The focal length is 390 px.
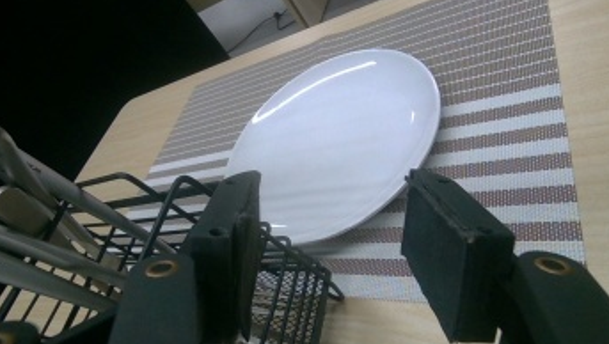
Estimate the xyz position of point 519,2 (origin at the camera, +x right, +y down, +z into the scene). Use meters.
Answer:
(0.176, -0.139, 0.317)

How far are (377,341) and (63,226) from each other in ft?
0.598

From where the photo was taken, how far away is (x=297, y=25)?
1971mm

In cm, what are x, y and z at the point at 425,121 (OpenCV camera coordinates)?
(8.8, -3.7, 28.2)

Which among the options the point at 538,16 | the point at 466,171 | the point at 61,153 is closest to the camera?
the point at 466,171

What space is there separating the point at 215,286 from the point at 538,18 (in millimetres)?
327

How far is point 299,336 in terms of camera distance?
0.232m

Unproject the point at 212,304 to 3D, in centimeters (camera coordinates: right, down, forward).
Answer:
(-1.8, 2.6, 7.6)

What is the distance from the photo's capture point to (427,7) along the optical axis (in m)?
0.381

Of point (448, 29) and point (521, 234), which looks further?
point (448, 29)

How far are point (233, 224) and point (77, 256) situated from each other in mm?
135

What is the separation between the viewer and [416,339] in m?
0.209

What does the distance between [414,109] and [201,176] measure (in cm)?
23.9

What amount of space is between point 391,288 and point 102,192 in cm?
45.7

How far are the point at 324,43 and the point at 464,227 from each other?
0.409 meters

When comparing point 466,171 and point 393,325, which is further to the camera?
point 466,171

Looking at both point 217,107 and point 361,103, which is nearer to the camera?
point 361,103

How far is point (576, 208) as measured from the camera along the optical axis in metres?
0.205

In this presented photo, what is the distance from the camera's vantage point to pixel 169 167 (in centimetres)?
47.2

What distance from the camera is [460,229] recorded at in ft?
0.234

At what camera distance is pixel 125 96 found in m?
1.503

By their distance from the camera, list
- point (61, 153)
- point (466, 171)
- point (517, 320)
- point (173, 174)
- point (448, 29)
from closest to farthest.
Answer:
point (517, 320), point (466, 171), point (448, 29), point (173, 174), point (61, 153)

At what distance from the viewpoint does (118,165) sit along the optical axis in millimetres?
562
